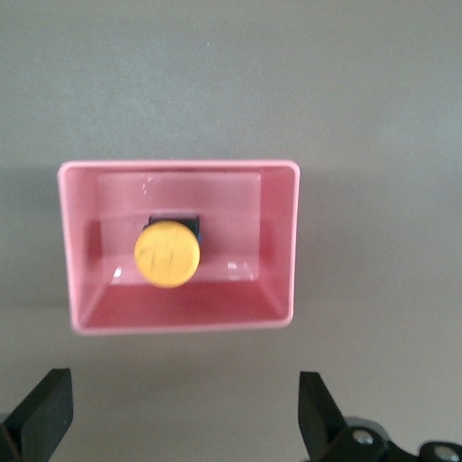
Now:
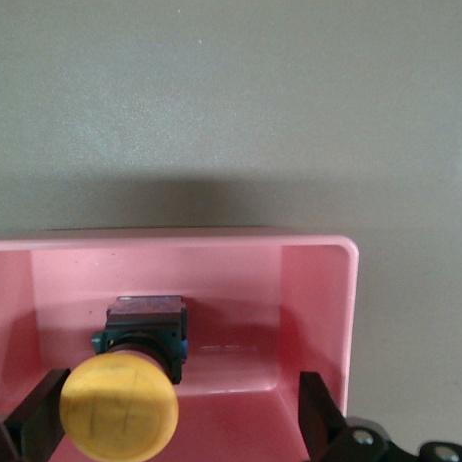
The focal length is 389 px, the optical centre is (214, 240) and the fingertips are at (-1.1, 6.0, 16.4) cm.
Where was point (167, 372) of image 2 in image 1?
[194, 234]
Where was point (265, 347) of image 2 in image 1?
[250, 250]
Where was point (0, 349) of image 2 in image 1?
[87, 240]
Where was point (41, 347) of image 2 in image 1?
[104, 246]
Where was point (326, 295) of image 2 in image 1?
[281, 202]
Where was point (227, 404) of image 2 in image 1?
[227, 285]
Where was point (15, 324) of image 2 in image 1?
[92, 226]
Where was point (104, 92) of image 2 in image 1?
[146, 77]
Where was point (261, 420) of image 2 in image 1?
[248, 293]
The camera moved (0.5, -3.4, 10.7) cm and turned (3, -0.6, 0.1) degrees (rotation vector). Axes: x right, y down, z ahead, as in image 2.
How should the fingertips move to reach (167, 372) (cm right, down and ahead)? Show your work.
In image 1: (194, 234)
Lens distortion: small
Without the rotation = (194, 234) rotated by (-3, 0.6, -0.1) degrees = (198, 254)
Disparity in y = 254 - 372 = -118 px
Pixels from centre = 254 - 240 = 14 px
Depth = (focal length * move down - pixels from centre * move ahead) / disparity = (389 * (-3.4) - 14 * 10.7) / (-118) = (-1322.6 - 149.8) / (-118) = -1472.4 / (-118) = 12.5 cm
Right of the camera = (x - centre x) * depth / focal length = (167 - 214) * 12.5 / 389 = -1.5 cm
Down from the camera = (y - centre y) * depth / focal length = (372 - 240) * 12.5 / 389 = 4.2 cm
From the fingertips = (right, down, depth) - fingertips = (-1.5, 4.2, 12.5) - (-1.1, 6.0, 16.4) = (-0.4, -1.8, -3.9) cm
Would closing now pinch that exact spot? no
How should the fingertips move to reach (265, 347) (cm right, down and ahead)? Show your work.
In image 1: (250, 250)
Lens distortion: small
Without the rotation = (250, 250) rotated by (-3, 0.6, -0.1) degrees = (254, 270)
Disparity in y = 270 - 347 = -77 px
Pixels from centre = 270 - 240 = 30 px
Depth = (focal length * move down - pixels from centre * move ahead) / disparity = (389 * (-3.4) - 30 * 10.7) / (-77) = (-1322.6 - 321) / (-77) = -1643.6 / (-77) = 21.3 cm
Right of the camera = (x - centre x) * depth / focal length = (265 - 214) * 21.3 / 389 = 2.8 cm
Down from the camera = (y - centre y) * depth / focal length = (347 - 240) * 21.3 / 389 = 5.9 cm
From the fingertips = (right, down, depth) - fingertips = (2.8, 5.9, 21.3) - (-1.1, 6.0, 16.4) = (3.9, -0.1, 4.9) cm
Would closing now pinch that exact spot? no
